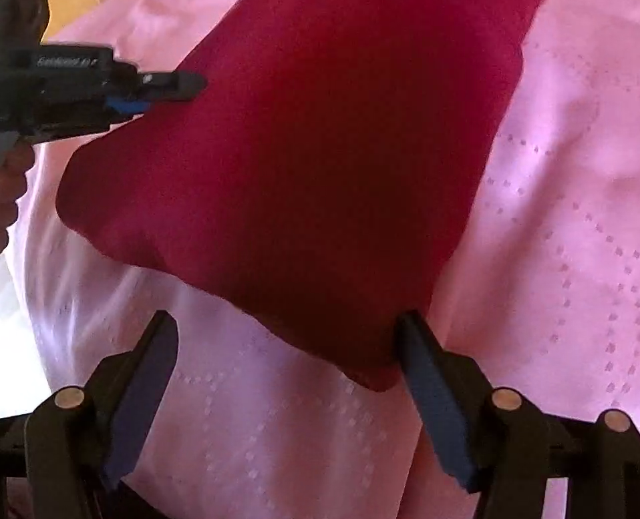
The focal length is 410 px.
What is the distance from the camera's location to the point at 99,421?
7.1 centimetres

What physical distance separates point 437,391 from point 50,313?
24.2cm

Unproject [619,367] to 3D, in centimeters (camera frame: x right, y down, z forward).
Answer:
(11.4, 4.4, 12.2)

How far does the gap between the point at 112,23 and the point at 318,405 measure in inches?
29.15

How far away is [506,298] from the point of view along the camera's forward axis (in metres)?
0.15

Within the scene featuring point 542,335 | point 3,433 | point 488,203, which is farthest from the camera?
point 488,203

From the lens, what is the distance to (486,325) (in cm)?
15.0

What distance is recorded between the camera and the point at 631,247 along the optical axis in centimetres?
14.2

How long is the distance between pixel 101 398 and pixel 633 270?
19.2cm

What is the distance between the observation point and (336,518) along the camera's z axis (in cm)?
12.5

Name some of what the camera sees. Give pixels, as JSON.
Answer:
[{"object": "dark red folded garment", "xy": [324, 144]}]

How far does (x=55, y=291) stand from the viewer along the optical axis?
0.23 meters

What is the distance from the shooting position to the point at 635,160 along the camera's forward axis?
161 mm

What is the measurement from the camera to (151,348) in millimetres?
100

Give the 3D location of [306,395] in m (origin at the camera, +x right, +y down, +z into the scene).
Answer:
(-0.004, 0.053, 0.154)

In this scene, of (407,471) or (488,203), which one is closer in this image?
(407,471)

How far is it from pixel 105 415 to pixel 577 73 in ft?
0.96

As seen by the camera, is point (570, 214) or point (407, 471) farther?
point (570, 214)
